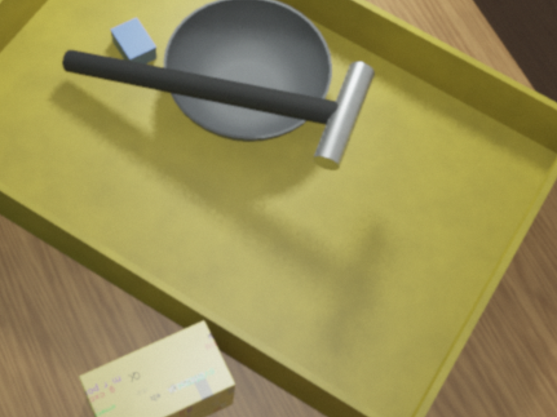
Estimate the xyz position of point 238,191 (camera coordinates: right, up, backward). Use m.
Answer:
(-0.043, 0.018, -1.098)

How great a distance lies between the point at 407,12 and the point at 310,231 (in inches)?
12.32

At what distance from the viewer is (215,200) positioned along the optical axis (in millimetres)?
1091

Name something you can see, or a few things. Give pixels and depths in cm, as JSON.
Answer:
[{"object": "block", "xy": [133, 41], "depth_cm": 114.1}, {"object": "hammer", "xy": [244, 96], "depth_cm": 103.3}, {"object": "box", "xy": [158, 389], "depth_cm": 93.0}, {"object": "bowl", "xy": [248, 56], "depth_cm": 116.6}]

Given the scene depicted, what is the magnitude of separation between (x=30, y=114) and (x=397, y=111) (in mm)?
404

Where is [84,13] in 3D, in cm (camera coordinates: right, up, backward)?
(-22.2, 22.4, -118.0)

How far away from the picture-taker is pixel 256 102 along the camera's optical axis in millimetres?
1030

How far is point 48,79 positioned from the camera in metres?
1.140

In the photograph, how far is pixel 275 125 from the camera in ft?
3.681

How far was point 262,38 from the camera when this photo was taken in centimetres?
116.8

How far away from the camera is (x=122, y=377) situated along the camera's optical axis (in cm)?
93.2

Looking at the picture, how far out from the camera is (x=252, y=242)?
3.525 feet

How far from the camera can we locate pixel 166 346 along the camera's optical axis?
3.108ft
